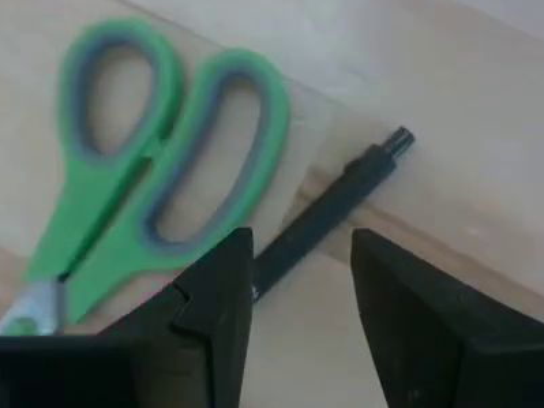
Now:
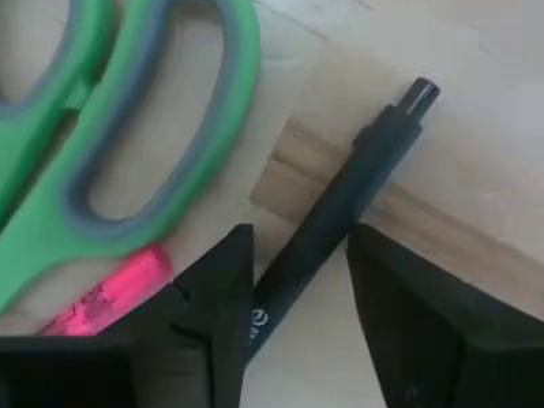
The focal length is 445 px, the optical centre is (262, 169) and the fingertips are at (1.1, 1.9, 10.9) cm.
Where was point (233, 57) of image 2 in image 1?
[267, 118]
